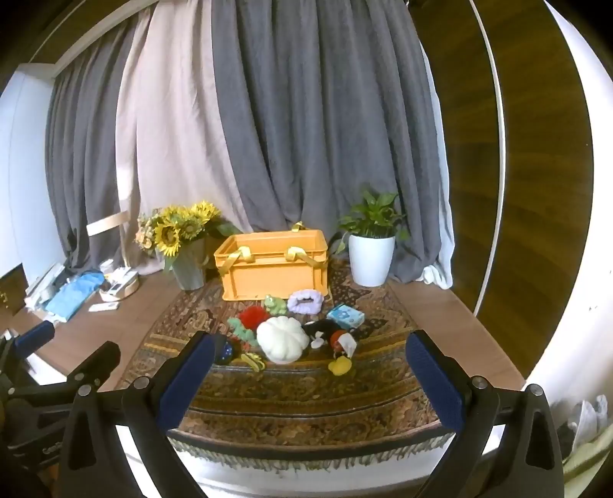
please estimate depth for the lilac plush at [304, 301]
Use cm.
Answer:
56.8 cm.
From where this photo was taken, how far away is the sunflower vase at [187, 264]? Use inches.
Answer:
25.5 in.
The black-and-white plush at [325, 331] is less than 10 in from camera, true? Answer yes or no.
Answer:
No.
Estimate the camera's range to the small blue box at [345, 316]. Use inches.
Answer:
20.1 in.
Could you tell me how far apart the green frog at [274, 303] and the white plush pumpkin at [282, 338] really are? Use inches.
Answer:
6.3 in.
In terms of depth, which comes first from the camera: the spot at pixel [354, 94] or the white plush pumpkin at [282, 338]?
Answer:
The white plush pumpkin at [282, 338].
